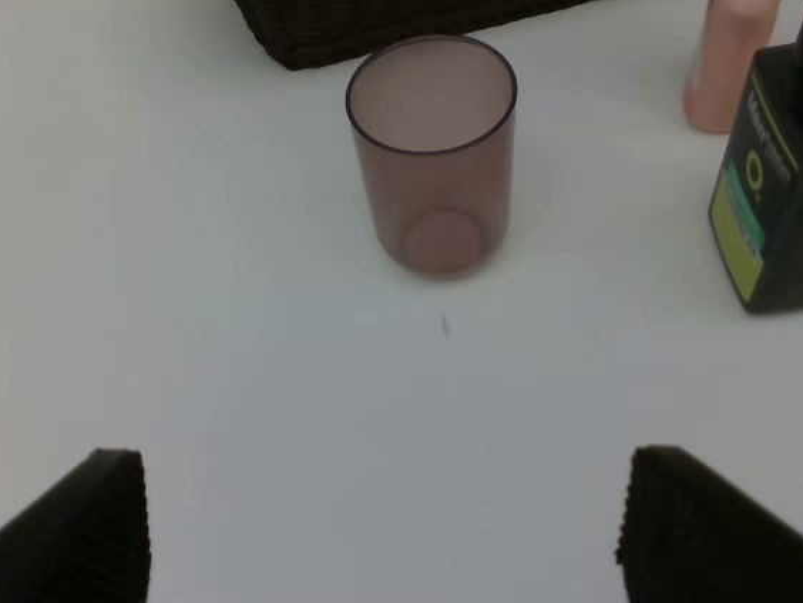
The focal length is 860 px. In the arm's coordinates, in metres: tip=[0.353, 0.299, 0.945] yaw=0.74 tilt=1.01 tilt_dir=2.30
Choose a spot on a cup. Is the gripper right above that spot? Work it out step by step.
Cup: at (433, 154)
Where the gripper would land: below the image
Gap right in the image ≈ 0.026 m
Gap up in the image ≈ 0.168 m
Image right, in the arm's axes = (cos(yaw), sin(yaw)) = (cos(0.74), sin(0.74)) = (0.738, 0.674)
Image up, in the arm's axes = (-sin(yaw), cos(yaw)) = (-0.674, 0.738)
Move = gap right × image right + gap up × image up = 0.026 × (0.738, 0.674) + 0.168 × (-0.674, 0.738) = (-0.094, 0.142) m
Goal = tip + move = (0.353, 0.299) + (-0.094, 0.142) = (0.259, 0.441) m
Length of the move = √((-0.094)² + 0.142²) = 0.170 m
Lined up (within 0.02 m)? 0.170 ≥ 0.02, so no
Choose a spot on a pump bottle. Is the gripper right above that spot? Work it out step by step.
Pump bottle: at (765, 191)
Where the gripper would land: below the image
Gap right in the image ≈ 0.150 m
Gap up in the image ≈ 0.160 m
Image right, in the arm's axes = (cos(yaw), sin(yaw)) = (cos(0.74), sin(0.74)) = (0.738, 0.674)
Image up, in the arm's axes = (-sin(yaw), cos(yaw)) = (-0.674, 0.738)
Move = gap right × image right + gap up × image up = 0.150 × (0.738, 0.674) + 0.160 × (-0.674, 0.738) = (0.003, 0.219) m
Goal = tip + move = (0.353, 0.299) + (0.003, 0.219) = (0.356, 0.518) m
Length of the move = √(0.003² + 0.219²) = 0.219 m
Lined up (within 0.02 m)? 0.219 ≥ 0.02, so no
